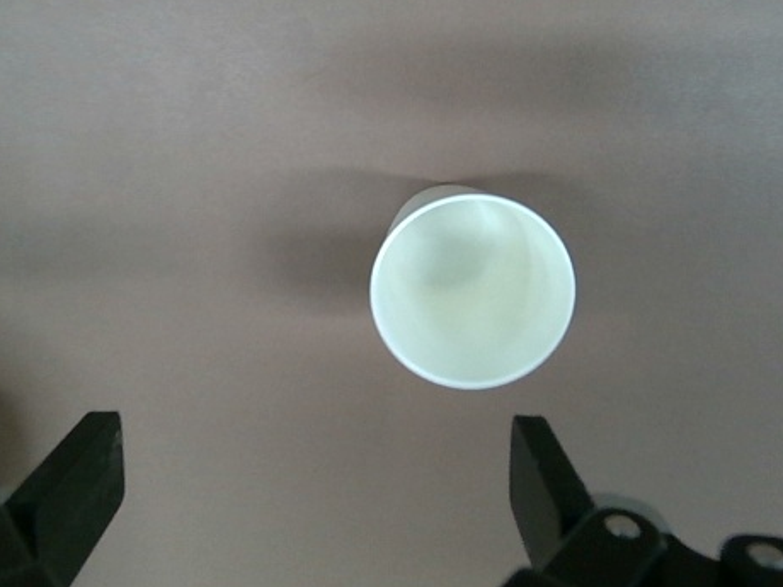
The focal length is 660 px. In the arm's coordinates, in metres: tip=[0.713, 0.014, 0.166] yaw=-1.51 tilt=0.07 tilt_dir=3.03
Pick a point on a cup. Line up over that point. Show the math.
Cup: at (472, 274)
Going straight down, the gripper lands at: (340, 275)
Error right in the picture ~ 0.064 m
Error up in the picture ~ 0.000 m
Picture right, in the arm's axes = (cos(yaw), sin(yaw)) = (cos(-1.51), sin(-1.51)) = (0.061, -0.998)
Picture up, in the arm's axes = (-sin(yaw), cos(yaw)) = (0.998, 0.061)
Move = error right * picture right + error up * picture up = 0.064 * (0.061, -0.998) + 0.000 * (0.998, 0.061) = (0.004, -0.064) m
New position = tip + move = (0.713, 0.014) + (0.004, -0.064) = (0.717, -0.050) m
Distance to move = sqrt(0.004**2 + (-0.064)**2) = 0.064 m
Lined up before moving (within 0.02 m)? 0.064 >= 0.02, so no
